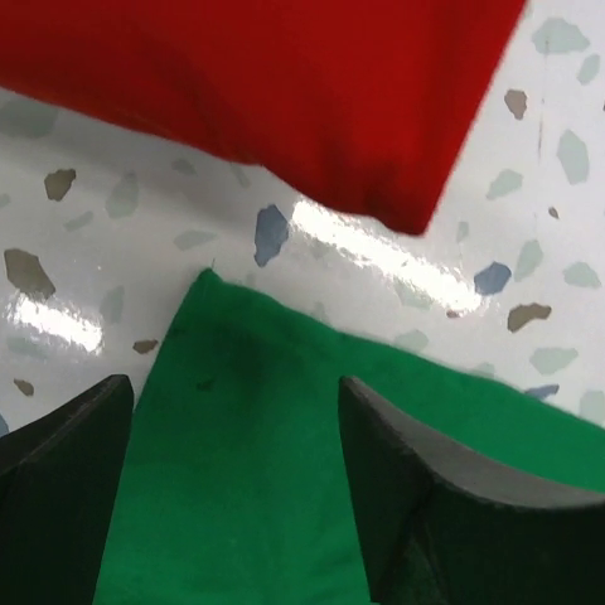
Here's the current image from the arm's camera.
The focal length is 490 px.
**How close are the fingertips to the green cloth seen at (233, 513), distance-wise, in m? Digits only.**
0.070

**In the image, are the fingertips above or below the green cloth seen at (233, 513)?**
above

